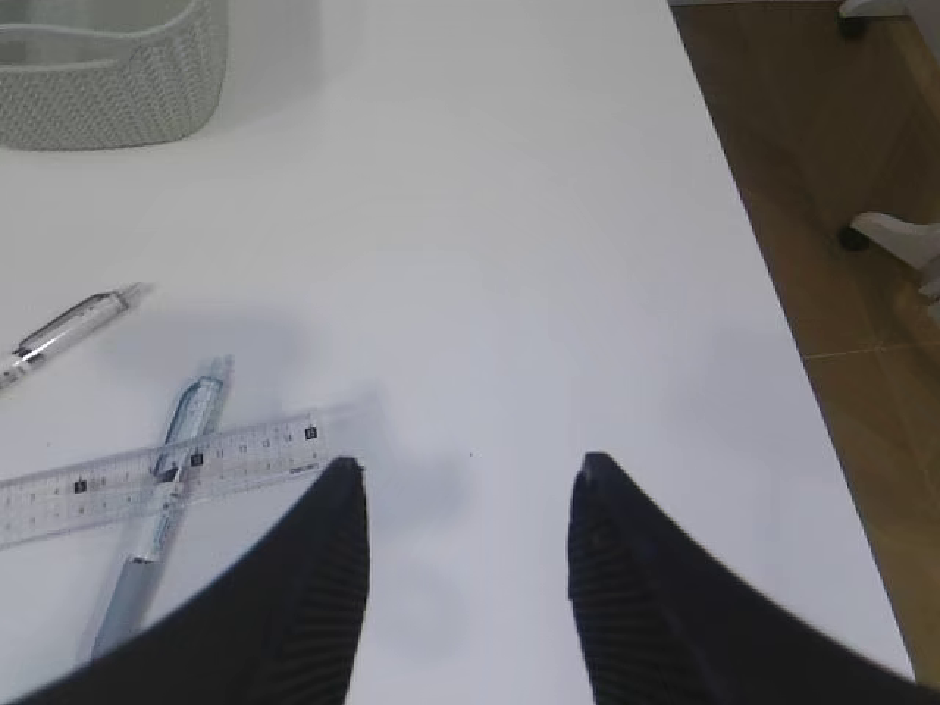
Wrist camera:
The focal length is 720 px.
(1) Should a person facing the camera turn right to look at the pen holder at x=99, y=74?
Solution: yes
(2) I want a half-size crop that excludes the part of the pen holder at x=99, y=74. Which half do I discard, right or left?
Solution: left
